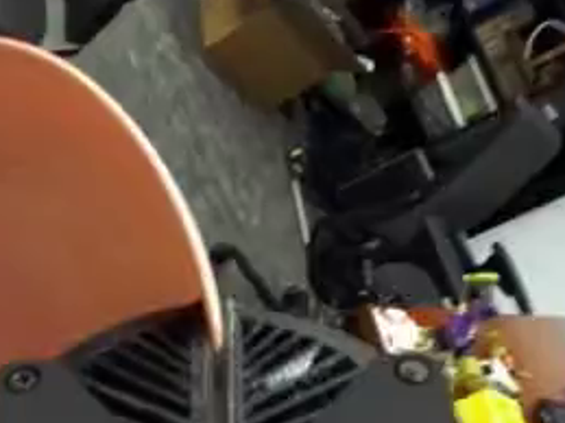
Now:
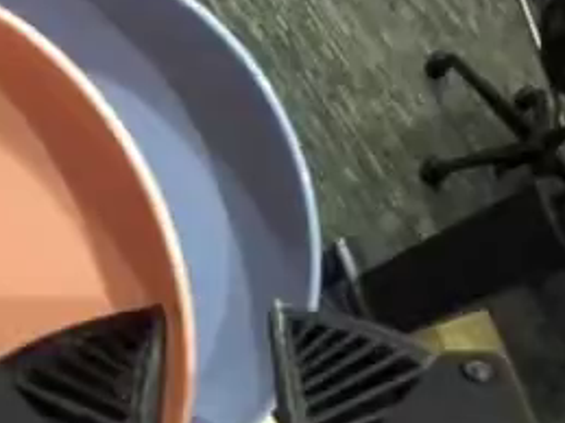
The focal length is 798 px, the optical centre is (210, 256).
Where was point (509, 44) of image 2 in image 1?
[284, 247]
